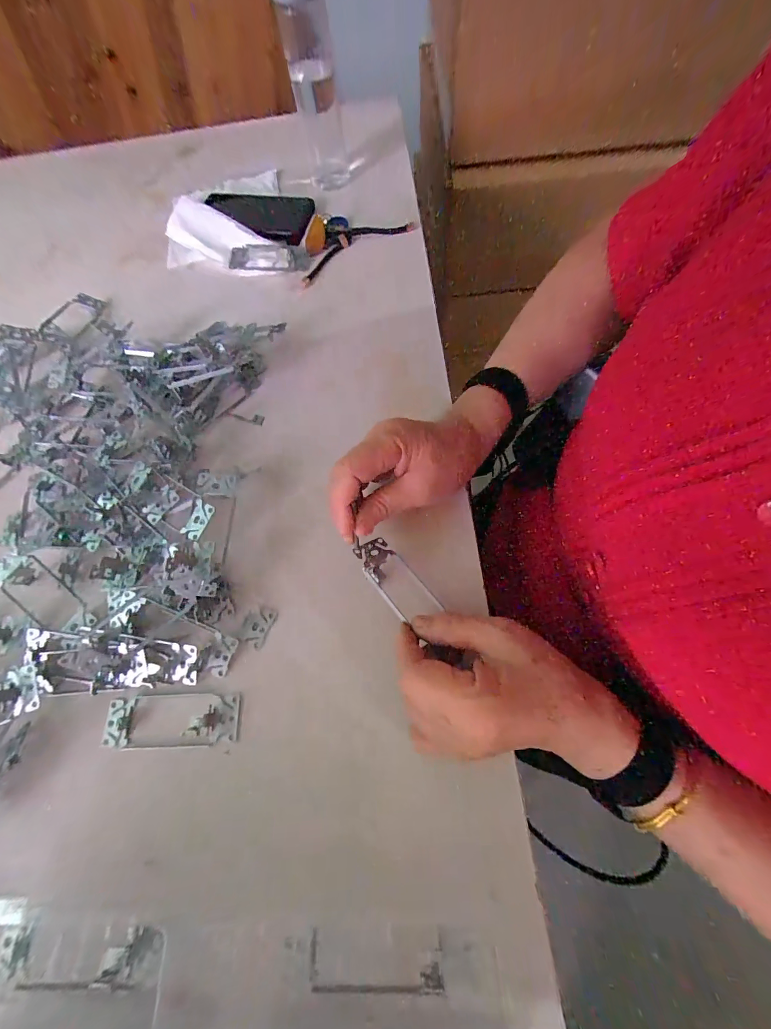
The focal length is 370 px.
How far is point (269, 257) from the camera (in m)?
0.488
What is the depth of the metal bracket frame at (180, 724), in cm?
28.4
